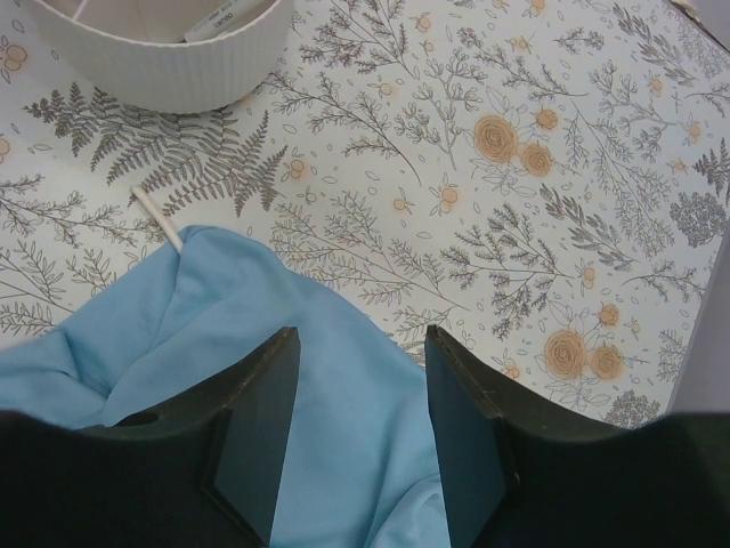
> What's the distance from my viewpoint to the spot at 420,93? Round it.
Approx. 35 cm.
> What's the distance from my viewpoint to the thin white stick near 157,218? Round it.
Approx. 28 cm.
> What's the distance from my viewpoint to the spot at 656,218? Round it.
Approx. 40 cm.
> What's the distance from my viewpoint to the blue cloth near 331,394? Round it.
Approx. 29 cm.
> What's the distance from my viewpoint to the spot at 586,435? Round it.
Approx. 6 cm.
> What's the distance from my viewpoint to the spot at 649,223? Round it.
Approx. 39 cm.
